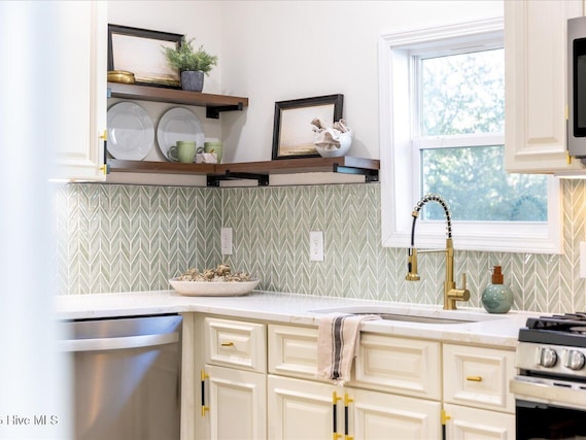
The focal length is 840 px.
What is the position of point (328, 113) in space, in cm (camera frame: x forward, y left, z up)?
(365, -15, 46)

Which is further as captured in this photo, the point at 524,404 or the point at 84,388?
the point at 84,388

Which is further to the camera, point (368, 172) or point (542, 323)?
point (368, 172)

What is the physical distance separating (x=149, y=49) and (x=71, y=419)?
11.9 feet

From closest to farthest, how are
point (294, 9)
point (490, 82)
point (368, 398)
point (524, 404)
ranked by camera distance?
point (524, 404) < point (368, 398) < point (490, 82) < point (294, 9)

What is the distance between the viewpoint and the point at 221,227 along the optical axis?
4161 millimetres

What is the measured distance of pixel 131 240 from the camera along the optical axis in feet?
12.6

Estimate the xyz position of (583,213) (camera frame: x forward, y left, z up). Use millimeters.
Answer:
(2884, -1003, 21)

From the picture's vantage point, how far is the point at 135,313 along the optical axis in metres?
3.18

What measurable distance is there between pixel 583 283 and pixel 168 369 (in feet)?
5.19

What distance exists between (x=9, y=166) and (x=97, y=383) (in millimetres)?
2830

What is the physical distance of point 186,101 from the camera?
3.91m

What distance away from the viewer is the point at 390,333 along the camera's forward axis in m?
2.67

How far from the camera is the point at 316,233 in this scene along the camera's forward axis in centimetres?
370

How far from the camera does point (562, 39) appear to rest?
99.6 inches

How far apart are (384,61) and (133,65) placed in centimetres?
115

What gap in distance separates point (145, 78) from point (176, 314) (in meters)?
1.15

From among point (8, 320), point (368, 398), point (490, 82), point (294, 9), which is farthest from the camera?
point (294, 9)

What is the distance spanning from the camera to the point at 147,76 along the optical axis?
3.82 m

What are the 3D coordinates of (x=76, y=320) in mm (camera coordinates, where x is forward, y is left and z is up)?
(3094, 800, -373)

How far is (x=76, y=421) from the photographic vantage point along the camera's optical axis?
3.00 metres

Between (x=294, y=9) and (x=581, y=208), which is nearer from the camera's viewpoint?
(x=581, y=208)

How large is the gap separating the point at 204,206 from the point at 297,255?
60 centimetres
